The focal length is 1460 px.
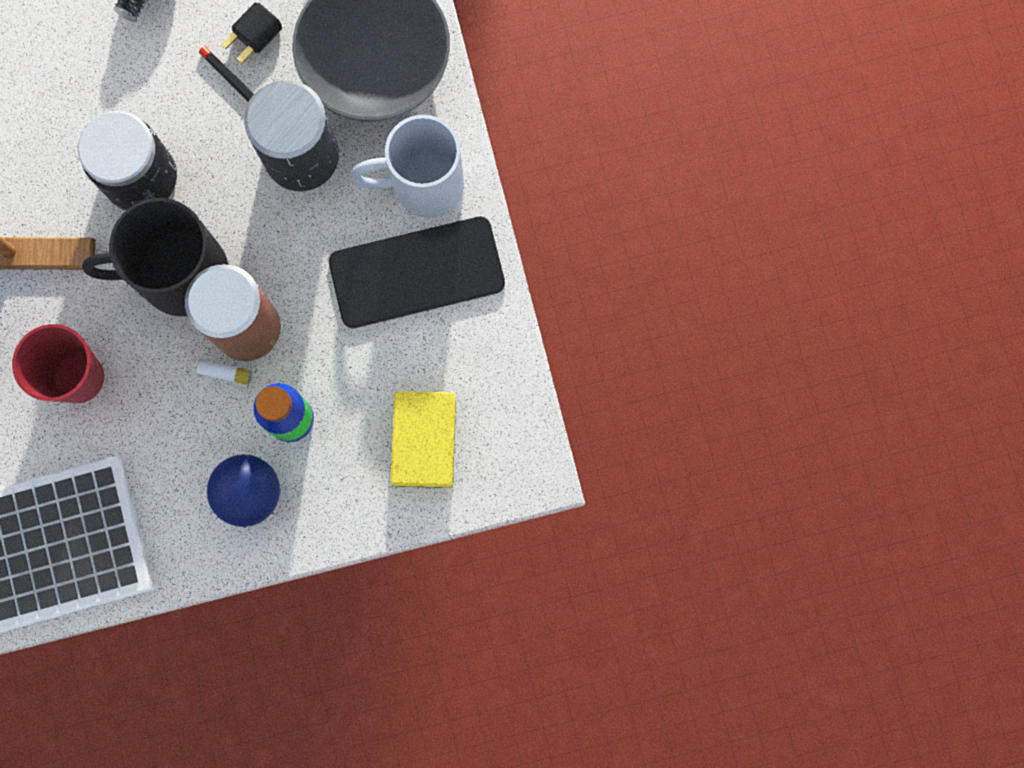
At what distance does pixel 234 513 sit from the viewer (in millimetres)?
1310

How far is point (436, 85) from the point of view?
1.381 meters

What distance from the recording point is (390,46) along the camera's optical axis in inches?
56.66

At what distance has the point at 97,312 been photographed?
4.596 ft

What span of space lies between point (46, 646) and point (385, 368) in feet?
3.773

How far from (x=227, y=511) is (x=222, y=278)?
0.688 feet

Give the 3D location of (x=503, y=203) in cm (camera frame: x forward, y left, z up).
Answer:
(141.6, 0.8, 17.5)

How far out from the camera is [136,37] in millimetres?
1447

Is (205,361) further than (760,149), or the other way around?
(760,149)

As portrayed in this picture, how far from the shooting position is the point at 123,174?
1325 mm

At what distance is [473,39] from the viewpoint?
2432 millimetres

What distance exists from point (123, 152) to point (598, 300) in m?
1.144

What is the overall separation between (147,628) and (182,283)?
1.118m

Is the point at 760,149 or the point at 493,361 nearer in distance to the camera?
the point at 493,361

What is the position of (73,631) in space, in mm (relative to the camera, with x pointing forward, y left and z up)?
(1351, 407, -229)

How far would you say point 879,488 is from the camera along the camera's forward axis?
230.5 cm
